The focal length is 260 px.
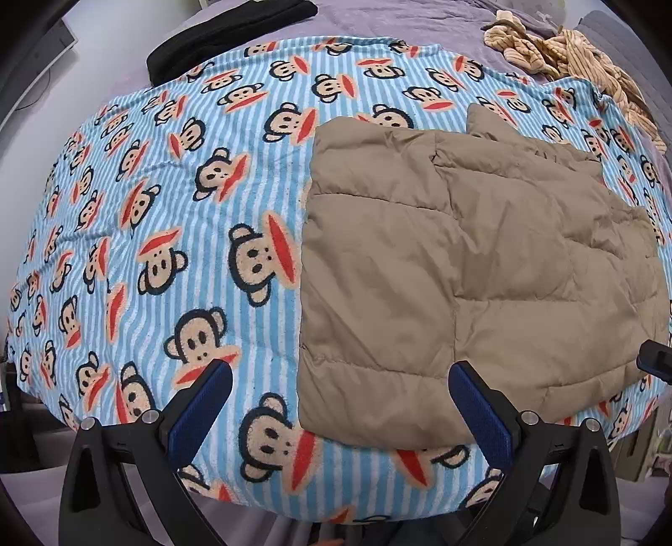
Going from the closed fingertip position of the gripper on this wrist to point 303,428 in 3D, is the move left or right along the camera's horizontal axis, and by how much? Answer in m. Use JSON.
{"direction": "left", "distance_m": 0.026}

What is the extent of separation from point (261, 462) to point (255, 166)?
0.299 metres

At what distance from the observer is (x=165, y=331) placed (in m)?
0.216

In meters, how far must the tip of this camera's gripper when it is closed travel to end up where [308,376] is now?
0.042

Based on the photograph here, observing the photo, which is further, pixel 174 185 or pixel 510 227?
pixel 174 185

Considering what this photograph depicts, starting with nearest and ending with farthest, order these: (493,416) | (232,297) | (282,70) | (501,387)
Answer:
(493,416)
(501,387)
(232,297)
(282,70)

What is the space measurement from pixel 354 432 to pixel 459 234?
0.506 ft

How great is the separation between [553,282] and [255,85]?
0.462 m

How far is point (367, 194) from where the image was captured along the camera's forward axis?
0.574ft

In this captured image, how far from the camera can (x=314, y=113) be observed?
0.938 feet

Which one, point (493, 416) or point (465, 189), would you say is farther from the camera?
point (465, 189)

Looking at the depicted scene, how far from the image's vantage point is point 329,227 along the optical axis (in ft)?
0.552

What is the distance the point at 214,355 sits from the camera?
0.212 metres

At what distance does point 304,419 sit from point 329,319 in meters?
0.075

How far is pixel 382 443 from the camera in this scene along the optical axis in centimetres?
15.3

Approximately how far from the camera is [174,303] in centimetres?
22.3

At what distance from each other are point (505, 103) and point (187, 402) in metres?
0.587

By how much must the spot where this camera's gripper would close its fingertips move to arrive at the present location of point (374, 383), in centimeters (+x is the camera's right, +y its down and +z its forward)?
(2.3, 2.6, 2.4)

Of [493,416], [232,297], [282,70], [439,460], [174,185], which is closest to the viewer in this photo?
[493,416]

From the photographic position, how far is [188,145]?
276 millimetres

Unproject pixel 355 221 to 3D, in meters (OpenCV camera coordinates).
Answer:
(0.011, -0.044, 0.169)

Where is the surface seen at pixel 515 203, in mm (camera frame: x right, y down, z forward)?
(141, -67, 164)

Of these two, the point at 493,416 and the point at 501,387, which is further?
the point at 501,387

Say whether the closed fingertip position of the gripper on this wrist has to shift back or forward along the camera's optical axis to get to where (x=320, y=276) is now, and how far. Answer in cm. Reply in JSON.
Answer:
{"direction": "forward", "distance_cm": 3.3}

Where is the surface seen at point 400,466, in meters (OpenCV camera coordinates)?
(0.051, 0.147, 0.171)

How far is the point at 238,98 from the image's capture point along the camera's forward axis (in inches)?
11.46

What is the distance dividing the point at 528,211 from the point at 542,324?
0.293 feet
